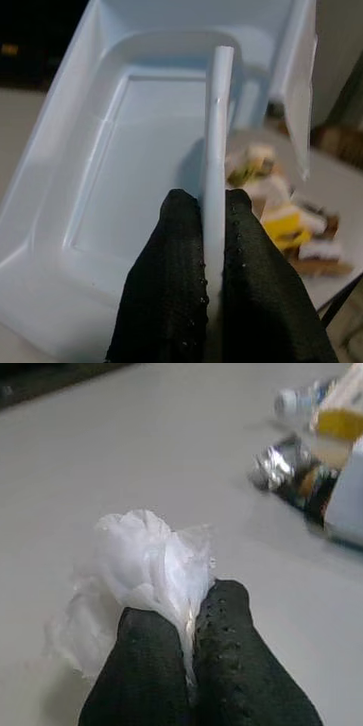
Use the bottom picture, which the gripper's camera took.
- If you measured from the camera, would the crumpled white tissue at column 148, row 573 or the spot at pixel column 125, row 650 be closer?
= spot at pixel column 125, row 650
- Estimate the camera's range to the spot at pixel column 54, row 697. Use centimeters. Leave out the unit.
= 18.5
- the spot at pixel column 117, row 595 further than 7 cm from cam
= yes
- How far off is the spot at pixel column 131, row 676 from whoever took this picture in centimeters? Leave out the unit.
= 6.4
- Check: the spot at pixel column 2, row 721 nearer than 30 cm to camera?
= yes
- Along the viewing direction, how far away is the spot at pixel column 225, row 603 in centimeters? Leave out the unit.
= 8.2
- Estimate the true distance between the crumpled white tissue at column 148, row 573 and the spot at pixel column 131, row 676. Use centimeters. Leave out the unit.
= 3.1
